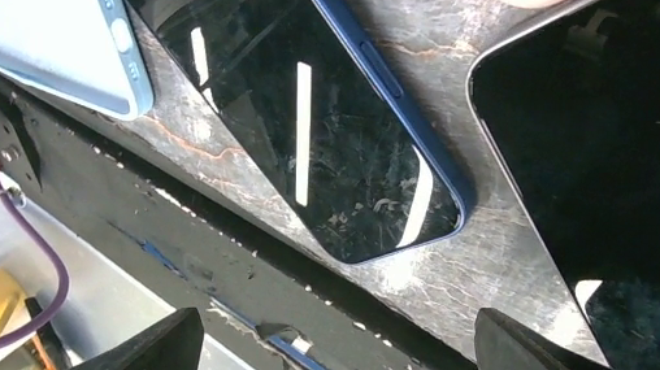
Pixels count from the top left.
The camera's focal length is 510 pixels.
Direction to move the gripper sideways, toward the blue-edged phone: left.
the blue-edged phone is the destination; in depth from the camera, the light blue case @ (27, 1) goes closer
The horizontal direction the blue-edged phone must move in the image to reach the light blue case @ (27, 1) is left.
